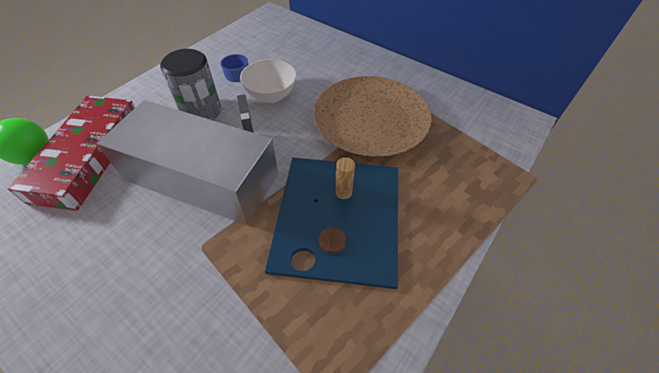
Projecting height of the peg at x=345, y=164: 66 mm
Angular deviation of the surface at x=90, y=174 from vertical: 0 degrees
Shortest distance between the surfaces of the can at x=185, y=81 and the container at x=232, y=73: 59 mm
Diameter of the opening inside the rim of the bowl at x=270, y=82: 100 mm
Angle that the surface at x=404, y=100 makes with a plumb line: 66 degrees
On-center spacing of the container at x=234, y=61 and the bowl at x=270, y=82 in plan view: 100 mm
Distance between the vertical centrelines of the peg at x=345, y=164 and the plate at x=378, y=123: 173 mm
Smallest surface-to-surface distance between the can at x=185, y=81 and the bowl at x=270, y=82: 46 mm
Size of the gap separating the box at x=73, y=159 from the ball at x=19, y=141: 10 mm
